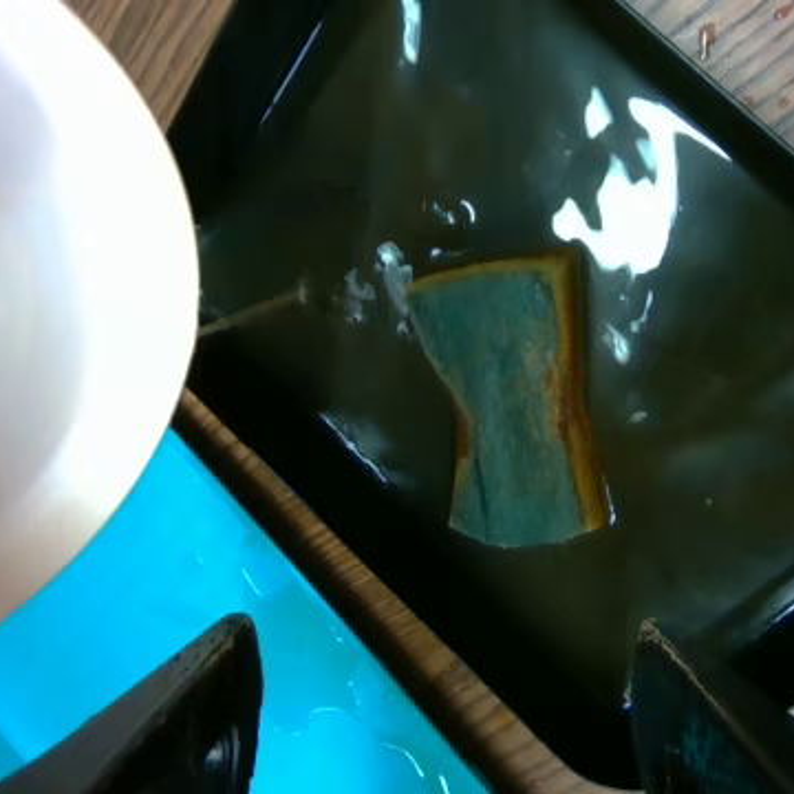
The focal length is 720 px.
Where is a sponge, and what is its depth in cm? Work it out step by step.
Location: (514, 398)
Edge pixels: (489, 261), (537, 546)
Apparent size = sqrt((537 - 489)**2 + (546 - 261)**2) = 289 px
Real size ~ 9.7 cm
Distance from the camera = focal length * real size / apparent size = 720 * 9.7 / 289 = 24.2 cm
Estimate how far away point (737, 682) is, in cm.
7.4
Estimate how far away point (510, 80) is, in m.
0.229
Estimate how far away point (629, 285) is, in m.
0.232
